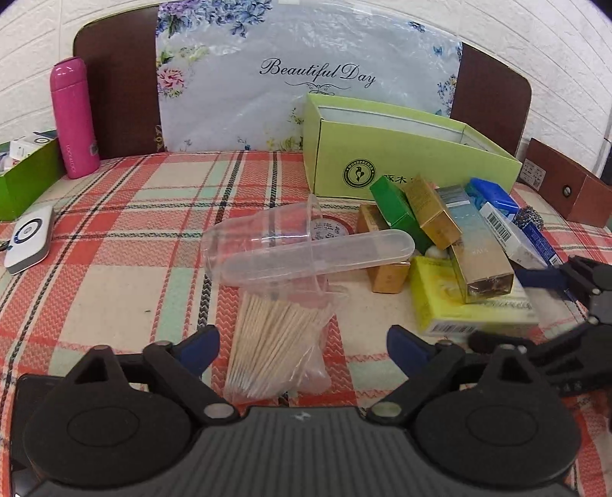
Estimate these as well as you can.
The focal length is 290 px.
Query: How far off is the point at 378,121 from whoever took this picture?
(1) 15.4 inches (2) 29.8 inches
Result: (1) 15.4 inches
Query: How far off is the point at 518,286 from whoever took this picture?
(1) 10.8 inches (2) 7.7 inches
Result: (2) 7.7 inches
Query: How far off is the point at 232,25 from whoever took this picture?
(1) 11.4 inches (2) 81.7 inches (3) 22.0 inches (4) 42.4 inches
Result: (1) 11.4 inches
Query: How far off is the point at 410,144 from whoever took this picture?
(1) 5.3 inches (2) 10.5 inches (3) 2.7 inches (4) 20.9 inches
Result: (2) 10.5 inches
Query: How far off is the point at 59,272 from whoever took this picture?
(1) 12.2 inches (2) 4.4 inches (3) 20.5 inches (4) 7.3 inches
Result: (4) 7.3 inches
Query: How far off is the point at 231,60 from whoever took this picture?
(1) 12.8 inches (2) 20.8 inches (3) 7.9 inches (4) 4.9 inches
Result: (1) 12.8 inches
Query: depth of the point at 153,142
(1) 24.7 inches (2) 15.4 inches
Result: (2) 15.4 inches
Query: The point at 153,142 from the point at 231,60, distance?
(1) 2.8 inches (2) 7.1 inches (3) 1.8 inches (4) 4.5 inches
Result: (2) 7.1 inches
